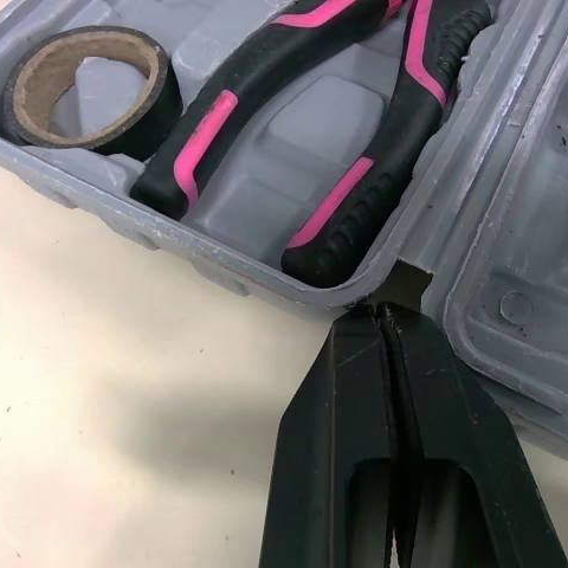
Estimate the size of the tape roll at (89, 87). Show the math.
True span ≈ 4.4 cm
Edges: (10, 77), (181, 100)
Apparent span = √((181 - 10)² + (100 - 77)²) = 173 px
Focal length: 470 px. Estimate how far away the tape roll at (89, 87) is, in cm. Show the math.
Depth = focal length · true span / apparent span = 470 · 4.4 / 173 = 12.0 cm
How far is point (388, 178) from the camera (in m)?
0.108
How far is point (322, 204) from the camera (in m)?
0.106
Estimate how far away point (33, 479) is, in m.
0.097
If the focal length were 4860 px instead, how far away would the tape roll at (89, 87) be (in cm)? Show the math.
Depth = focal length · true span / apparent span = 4860 · 4.4 / 173 = 123.6 cm
